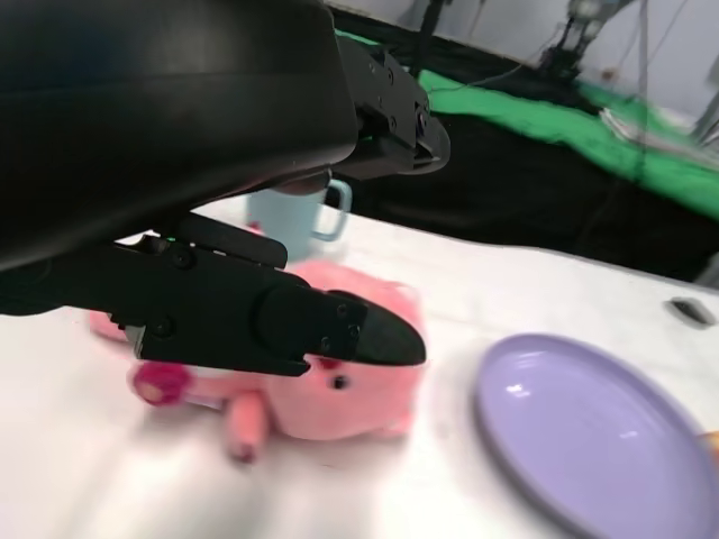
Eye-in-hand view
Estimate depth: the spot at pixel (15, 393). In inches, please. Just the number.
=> 11.0
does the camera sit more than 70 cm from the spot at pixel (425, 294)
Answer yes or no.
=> No.
